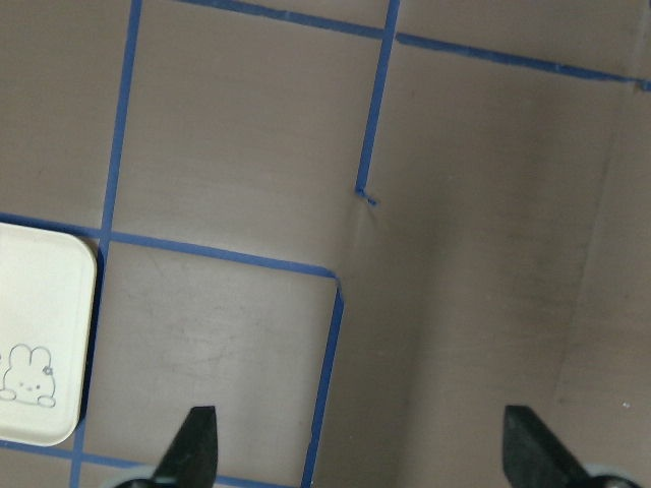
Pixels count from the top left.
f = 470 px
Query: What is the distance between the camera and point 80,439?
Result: 19.2 inches
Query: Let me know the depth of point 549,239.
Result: 18.6 inches
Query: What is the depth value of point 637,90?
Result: 18.1 inches
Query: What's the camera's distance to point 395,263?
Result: 18.6 inches
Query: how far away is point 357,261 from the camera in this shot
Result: 18.6 inches
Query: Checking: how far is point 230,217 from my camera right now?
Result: 18.4 inches
